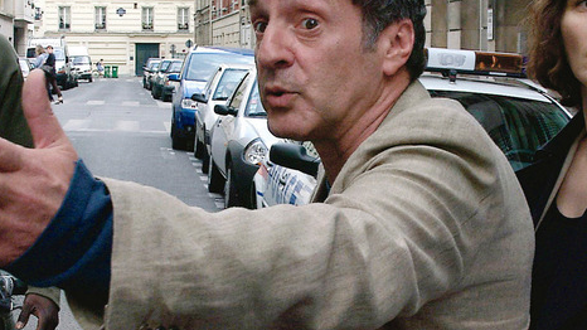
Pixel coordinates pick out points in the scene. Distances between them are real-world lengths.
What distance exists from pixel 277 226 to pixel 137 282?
0.60 feet

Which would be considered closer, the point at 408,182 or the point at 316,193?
the point at 408,182

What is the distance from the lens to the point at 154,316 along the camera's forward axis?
3.89 ft

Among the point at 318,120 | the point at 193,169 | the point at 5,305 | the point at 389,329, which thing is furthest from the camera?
the point at 193,169

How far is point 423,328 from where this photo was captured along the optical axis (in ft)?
4.88

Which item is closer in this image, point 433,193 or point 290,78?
point 433,193

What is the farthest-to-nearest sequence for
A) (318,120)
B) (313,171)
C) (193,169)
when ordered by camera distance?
(193,169), (313,171), (318,120)

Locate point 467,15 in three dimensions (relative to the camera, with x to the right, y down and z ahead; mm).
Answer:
(3549, -3038, 20810)

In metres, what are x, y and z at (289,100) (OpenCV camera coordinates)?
(-0.01, -0.11, 1.75)

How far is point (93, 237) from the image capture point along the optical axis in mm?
1152

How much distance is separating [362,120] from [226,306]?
2.23ft

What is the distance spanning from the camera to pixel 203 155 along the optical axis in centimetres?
1735

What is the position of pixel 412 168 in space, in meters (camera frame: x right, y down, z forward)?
(0.16, 0.00, 1.38)

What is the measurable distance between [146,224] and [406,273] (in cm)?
34

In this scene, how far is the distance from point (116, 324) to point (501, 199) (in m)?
0.59

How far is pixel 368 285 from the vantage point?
124cm

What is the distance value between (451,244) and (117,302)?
0.46 m

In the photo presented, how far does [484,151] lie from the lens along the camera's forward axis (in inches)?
56.1

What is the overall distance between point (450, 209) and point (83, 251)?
49 cm

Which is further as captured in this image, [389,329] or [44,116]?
[389,329]

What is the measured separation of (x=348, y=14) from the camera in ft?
5.71

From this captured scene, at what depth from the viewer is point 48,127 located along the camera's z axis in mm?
1174

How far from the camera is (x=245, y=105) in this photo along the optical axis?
11806 mm
